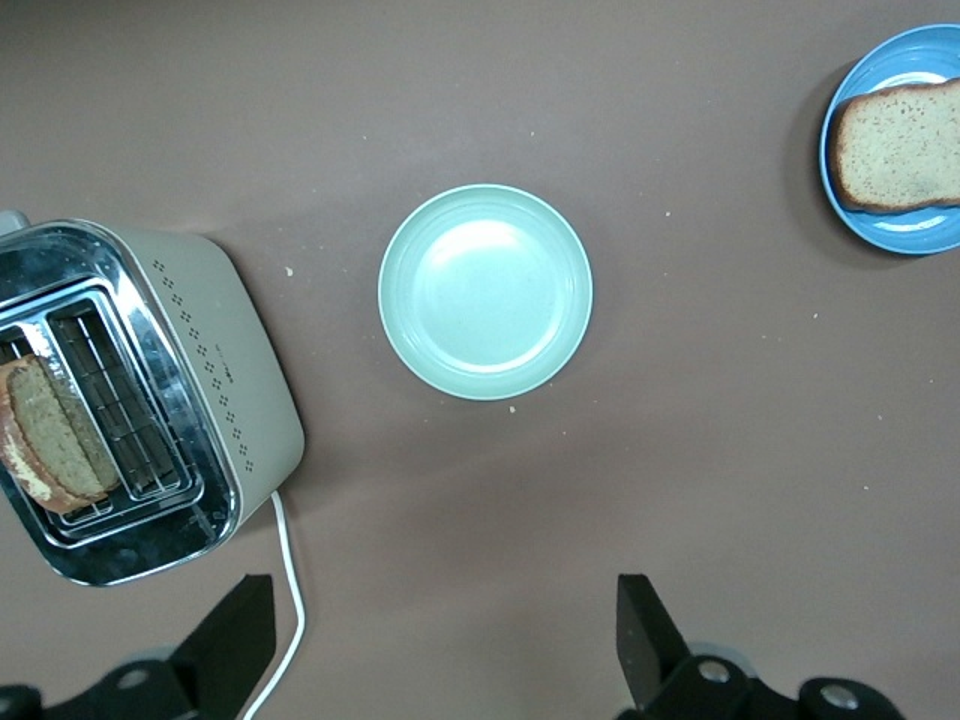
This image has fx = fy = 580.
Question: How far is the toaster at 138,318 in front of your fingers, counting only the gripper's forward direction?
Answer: About 223 mm

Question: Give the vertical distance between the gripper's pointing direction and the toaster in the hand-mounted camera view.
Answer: Up: 74 mm

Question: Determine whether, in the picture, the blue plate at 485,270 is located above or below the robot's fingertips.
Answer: Above

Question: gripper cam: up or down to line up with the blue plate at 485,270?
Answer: Up

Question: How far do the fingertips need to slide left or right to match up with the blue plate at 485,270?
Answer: Right: 10 mm

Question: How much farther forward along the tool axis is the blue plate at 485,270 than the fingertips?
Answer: About 397 mm

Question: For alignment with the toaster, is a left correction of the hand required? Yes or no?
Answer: Yes

